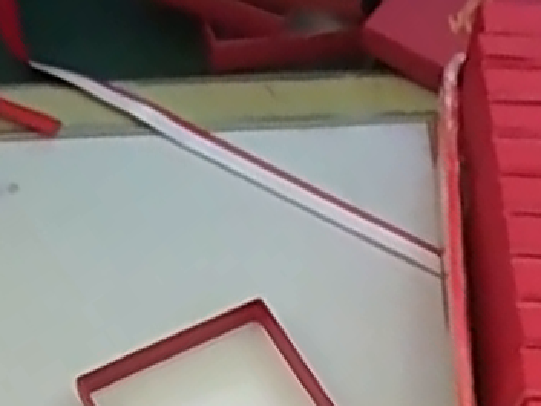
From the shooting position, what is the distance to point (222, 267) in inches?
20.52

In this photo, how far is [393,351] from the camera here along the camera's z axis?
50.0cm

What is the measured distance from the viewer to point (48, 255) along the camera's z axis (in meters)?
0.53

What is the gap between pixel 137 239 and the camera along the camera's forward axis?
536mm

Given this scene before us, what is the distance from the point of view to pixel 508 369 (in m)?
0.39

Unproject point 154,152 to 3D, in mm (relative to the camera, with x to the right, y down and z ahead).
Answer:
(-61, -26, 570)

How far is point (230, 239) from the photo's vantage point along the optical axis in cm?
53.3

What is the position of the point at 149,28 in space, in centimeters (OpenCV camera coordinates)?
(-7.9, -11.3, 72.0)

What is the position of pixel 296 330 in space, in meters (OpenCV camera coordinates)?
(0.012, 0.060, 0.505)

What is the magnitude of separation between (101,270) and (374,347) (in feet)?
0.45

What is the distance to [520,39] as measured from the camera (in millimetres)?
504

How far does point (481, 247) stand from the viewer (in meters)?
0.45

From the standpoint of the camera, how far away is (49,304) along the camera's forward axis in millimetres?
513
